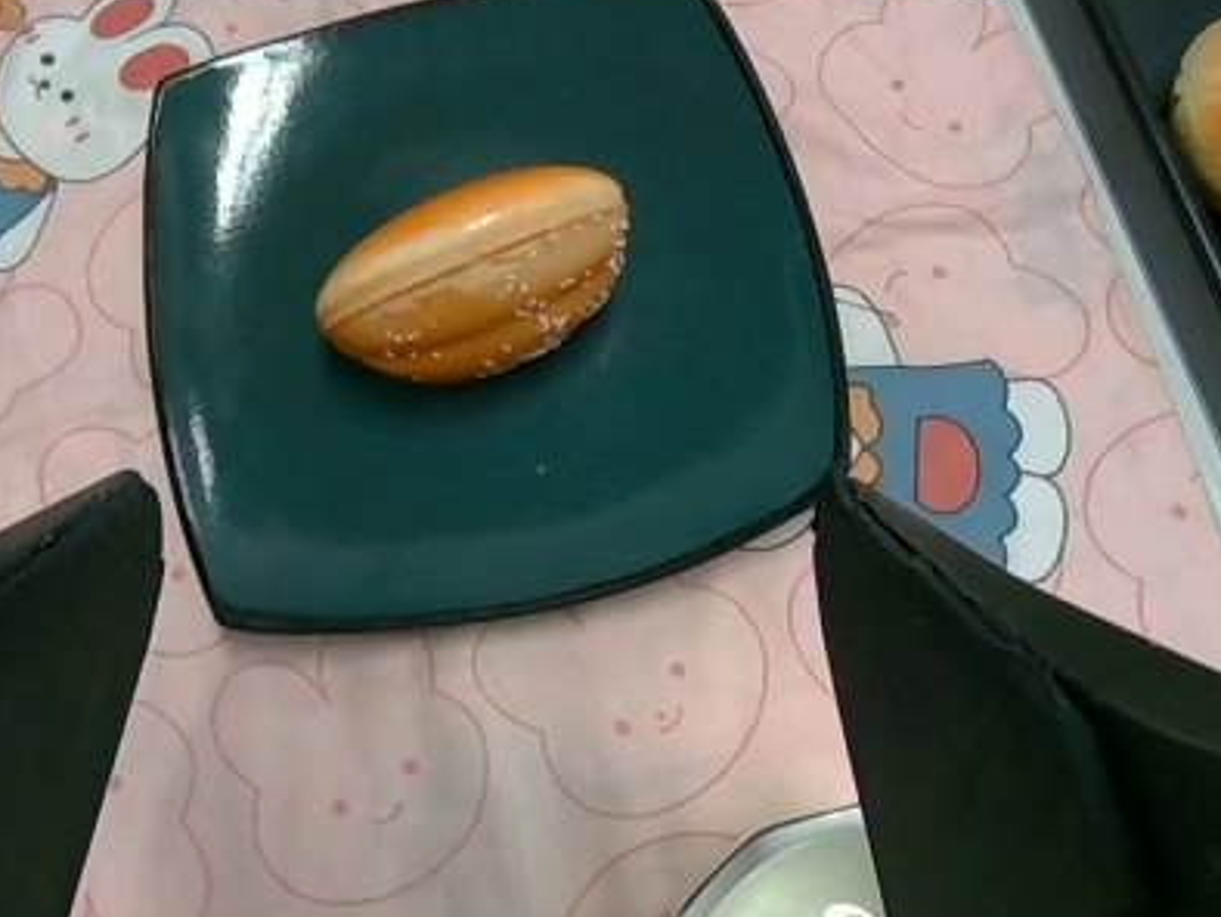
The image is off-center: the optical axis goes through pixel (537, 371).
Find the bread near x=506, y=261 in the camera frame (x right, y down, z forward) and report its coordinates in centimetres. (-0.7, -2.7, 29.7)
